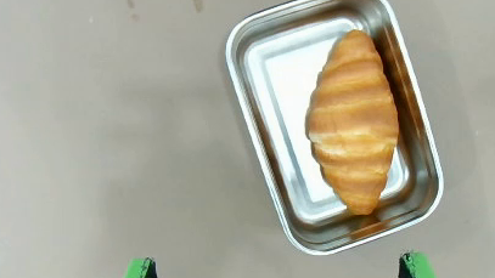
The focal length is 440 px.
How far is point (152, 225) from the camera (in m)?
0.371
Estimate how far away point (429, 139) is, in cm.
32.2
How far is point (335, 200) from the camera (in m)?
0.370
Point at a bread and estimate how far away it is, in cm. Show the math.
Location: (352, 115)
Edge pixels: (331, 51), (375, 205)
Apparent span = √((375 − 331)² + (205 − 51)²) = 160 px
True span ≈ 12.8 cm
Depth = focal length × true span ÷ apparent span = 440 × 12.8 ÷ 160 = 35.2 cm
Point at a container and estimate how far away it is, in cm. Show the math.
Location: (279, 47)
Edge pixels: (297, 0), (376, 237)
Apparent span = √((376 − 297)² + (237 − 0)²) = 250 px
True span ≈ 19.1 cm
Depth = focal length × true span ÷ apparent span = 440 × 19.1 ÷ 250 = 33.6 cm
